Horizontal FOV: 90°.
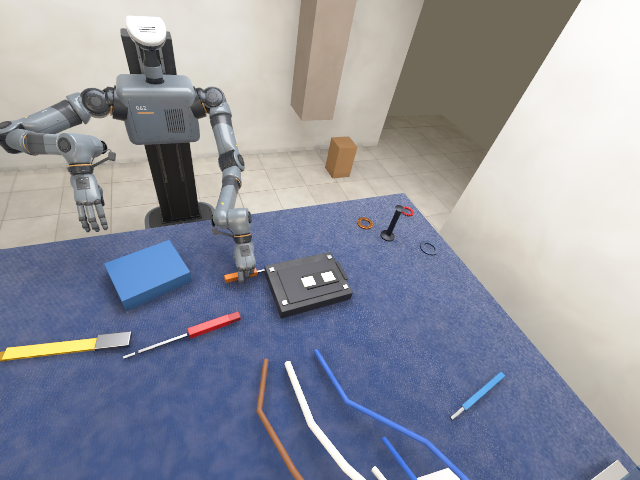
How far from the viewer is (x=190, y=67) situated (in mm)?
2315

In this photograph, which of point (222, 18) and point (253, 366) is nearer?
point (253, 366)

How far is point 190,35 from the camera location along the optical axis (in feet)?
7.14

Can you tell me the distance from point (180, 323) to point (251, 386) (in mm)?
316

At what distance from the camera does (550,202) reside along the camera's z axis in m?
1.69

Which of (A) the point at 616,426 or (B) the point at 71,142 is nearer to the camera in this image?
(B) the point at 71,142

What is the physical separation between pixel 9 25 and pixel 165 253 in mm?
1878

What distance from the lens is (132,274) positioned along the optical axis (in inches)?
42.22

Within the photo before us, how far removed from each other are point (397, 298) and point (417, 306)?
0.08 m

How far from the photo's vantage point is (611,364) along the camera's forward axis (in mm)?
1557

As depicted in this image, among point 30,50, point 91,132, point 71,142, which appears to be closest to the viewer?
point 71,142

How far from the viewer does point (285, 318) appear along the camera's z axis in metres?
1.12

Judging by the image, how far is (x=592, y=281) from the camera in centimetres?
157.1

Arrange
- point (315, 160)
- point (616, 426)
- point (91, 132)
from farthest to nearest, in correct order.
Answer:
point (315, 160) > point (91, 132) > point (616, 426)

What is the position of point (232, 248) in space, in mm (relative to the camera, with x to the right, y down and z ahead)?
(-356, 35, 1298)

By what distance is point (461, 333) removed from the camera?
1.20m

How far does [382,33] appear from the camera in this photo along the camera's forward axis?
8.761 feet

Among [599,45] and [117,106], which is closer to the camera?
[117,106]

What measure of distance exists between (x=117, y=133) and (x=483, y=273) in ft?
9.40

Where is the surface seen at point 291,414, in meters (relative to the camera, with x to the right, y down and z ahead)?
(-0.082, 0.500, 0.916)

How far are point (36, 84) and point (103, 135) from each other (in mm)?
459

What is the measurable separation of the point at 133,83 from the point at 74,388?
1.08m

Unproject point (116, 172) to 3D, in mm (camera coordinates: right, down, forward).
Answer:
(-1615, -536, 2536)
